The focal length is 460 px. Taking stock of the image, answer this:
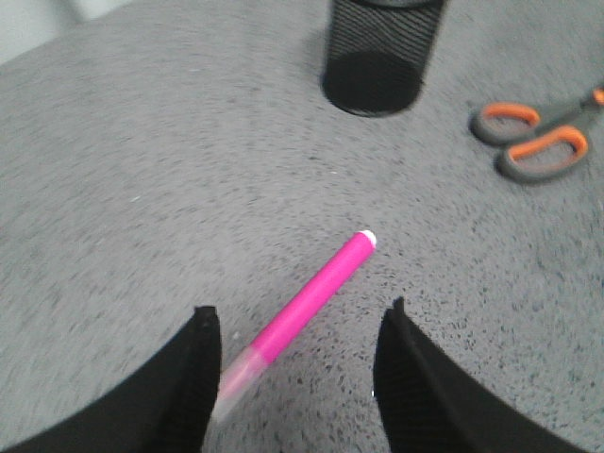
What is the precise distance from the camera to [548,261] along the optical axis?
0.916 ft

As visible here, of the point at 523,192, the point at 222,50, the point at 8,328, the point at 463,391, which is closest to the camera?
the point at 463,391

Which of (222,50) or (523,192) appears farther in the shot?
(222,50)

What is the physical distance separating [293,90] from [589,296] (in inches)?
9.73

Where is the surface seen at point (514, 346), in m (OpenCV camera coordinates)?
(0.113, 0.074, 0.250)

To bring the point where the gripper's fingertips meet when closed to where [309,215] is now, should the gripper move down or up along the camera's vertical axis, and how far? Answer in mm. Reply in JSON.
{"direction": "up", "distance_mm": 28}

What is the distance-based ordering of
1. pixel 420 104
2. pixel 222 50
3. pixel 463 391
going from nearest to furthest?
1. pixel 463 391
2. pixel 420 104
3. pixel 222 50

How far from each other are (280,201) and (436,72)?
7.01 inches

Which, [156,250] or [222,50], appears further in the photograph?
[222,50]

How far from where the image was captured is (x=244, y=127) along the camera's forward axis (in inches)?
13.72

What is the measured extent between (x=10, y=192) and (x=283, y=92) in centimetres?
20.6

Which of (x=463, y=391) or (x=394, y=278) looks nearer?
(x=463, y=391)

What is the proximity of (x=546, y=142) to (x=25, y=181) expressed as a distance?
1.176 ft

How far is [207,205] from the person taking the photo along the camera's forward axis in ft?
1.01

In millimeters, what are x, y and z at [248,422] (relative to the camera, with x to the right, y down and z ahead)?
(-27, 106, 232)

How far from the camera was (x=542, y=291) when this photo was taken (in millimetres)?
269

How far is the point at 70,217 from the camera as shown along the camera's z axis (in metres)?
0.30

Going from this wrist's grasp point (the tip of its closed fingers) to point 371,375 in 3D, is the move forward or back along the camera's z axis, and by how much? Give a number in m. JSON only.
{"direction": "forward", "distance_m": 0.128}

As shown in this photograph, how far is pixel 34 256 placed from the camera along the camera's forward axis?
0.940ft

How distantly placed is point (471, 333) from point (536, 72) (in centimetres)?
23.6

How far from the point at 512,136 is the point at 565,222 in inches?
2.72

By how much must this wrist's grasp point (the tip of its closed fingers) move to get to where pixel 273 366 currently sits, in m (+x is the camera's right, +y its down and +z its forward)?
(-0.015, 0.051, 0.132)

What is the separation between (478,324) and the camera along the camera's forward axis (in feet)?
0.85

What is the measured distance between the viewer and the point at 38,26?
0.41 m

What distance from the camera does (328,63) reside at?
13.76 inches

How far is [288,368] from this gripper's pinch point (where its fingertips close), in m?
0.14

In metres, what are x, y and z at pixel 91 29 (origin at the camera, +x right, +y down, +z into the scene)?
(-0.190, -0.160, 0.422)
